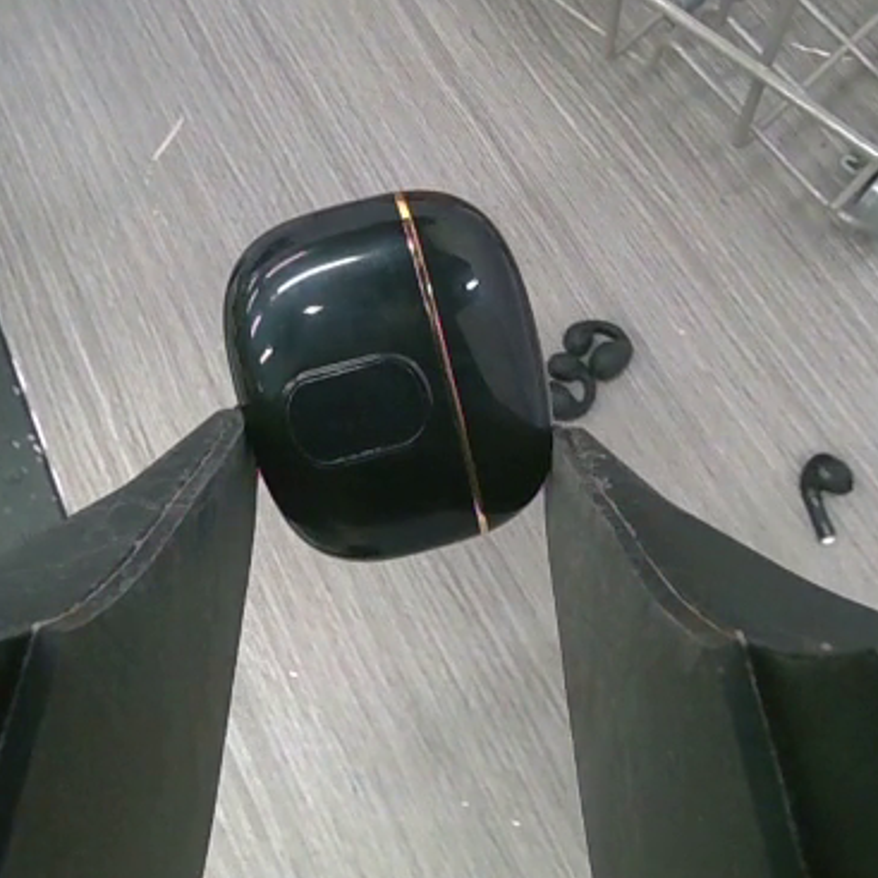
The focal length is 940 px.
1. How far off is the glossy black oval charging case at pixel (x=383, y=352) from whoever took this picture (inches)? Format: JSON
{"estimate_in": 5.0}
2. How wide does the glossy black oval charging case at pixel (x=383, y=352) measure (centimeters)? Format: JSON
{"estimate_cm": 4.2}
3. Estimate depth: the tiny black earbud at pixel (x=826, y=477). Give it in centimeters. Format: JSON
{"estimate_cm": 33.7}
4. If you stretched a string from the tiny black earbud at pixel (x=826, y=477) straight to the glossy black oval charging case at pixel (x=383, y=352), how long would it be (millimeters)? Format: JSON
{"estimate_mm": 264}
